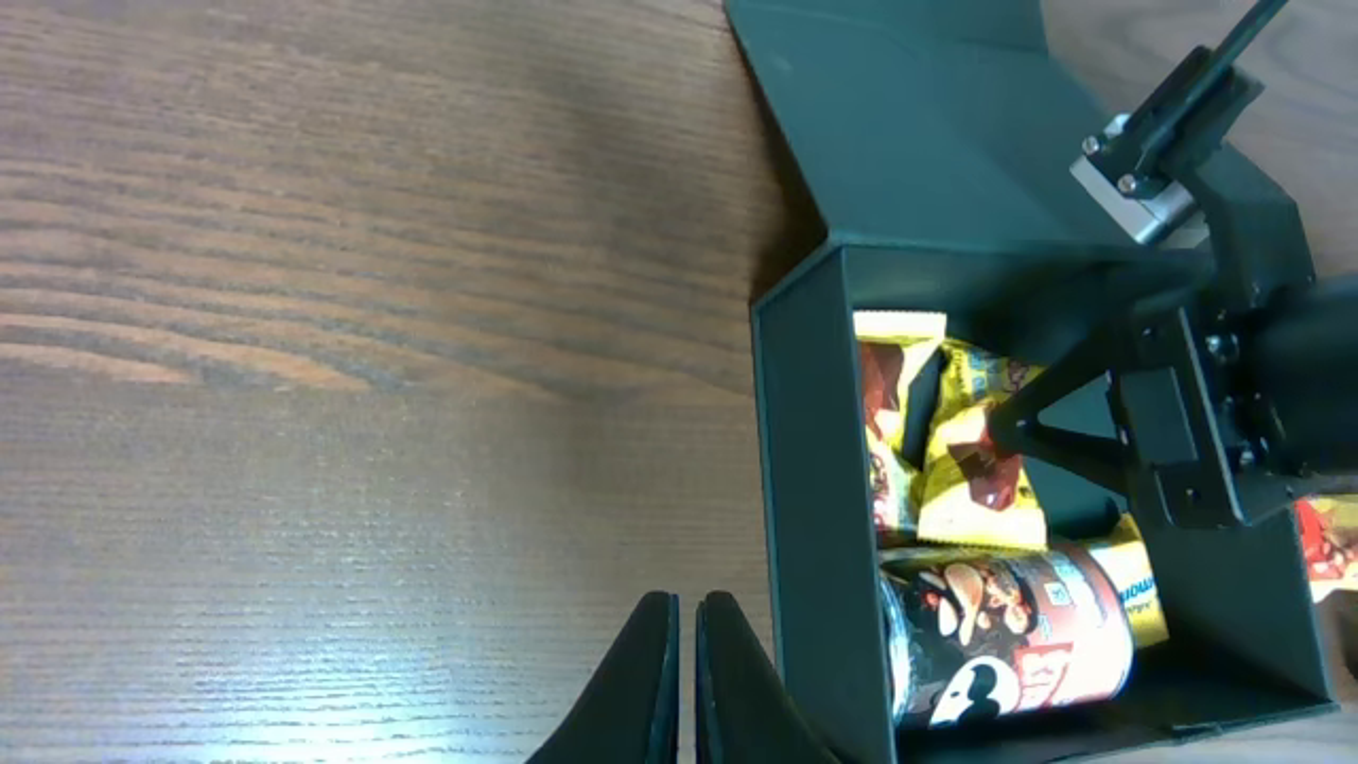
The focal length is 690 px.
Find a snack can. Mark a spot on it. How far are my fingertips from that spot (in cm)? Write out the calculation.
Where the fingertips would meet: at (679, 626), depth ≈ 9.5 cm
Snack can: at (1006, 622), depth ≈ 24.0 cm
Ahead = object depth - fingertip depth = 24.0 - 9.5 = 14.5 cm
Right of the fingertips ≈ 11.3 cm
Down from the fingertips ≈ 5.0 cm
Distance = sqrt(ahead^2 + right^2 + down^2) = sqrt(14.5^2 + 11.3^2 + 5.0^2) = 19.1 cm
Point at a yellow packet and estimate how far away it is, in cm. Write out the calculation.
Location: (1119, 550)
Edge pixels: (1111, 536), (1164, 640)
Size in the image = sqrt((1164 - 1111)^2 + (640 - 536)^2) = 117 px
Actual size ≈ 5.4 cm
Depth = focal length * actual size / size in the image = 690 * 5.4 / 117 = 31.8 cm
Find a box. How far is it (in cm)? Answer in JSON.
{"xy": [930, 113], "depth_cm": 31.4}
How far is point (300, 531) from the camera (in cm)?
25.1
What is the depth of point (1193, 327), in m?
0.187
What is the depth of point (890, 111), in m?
0.306
